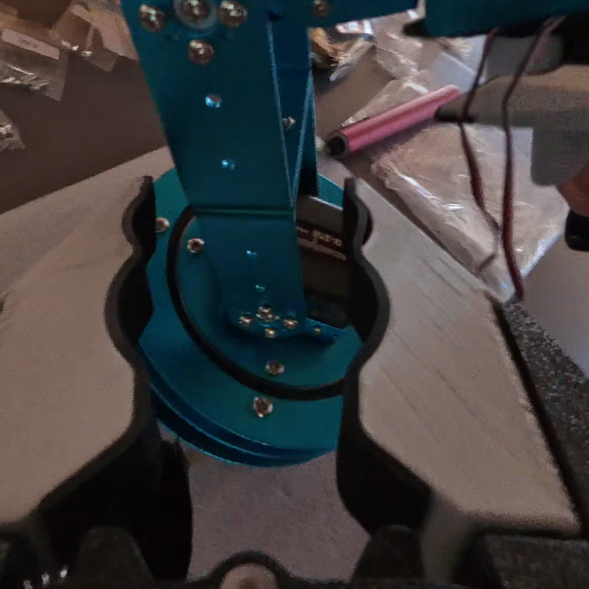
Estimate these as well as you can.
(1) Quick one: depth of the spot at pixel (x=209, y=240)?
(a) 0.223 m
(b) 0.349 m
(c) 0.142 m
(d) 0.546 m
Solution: c
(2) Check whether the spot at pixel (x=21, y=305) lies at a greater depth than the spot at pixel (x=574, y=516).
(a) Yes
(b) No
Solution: a
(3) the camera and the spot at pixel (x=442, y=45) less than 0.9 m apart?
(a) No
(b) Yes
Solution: b
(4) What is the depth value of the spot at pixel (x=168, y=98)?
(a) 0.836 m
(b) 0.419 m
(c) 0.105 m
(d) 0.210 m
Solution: c
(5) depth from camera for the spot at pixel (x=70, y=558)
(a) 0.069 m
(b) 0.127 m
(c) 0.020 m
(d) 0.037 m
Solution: a
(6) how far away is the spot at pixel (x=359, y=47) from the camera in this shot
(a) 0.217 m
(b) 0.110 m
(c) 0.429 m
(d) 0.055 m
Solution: c
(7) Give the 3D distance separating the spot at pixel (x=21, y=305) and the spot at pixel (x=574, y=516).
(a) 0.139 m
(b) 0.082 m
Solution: b
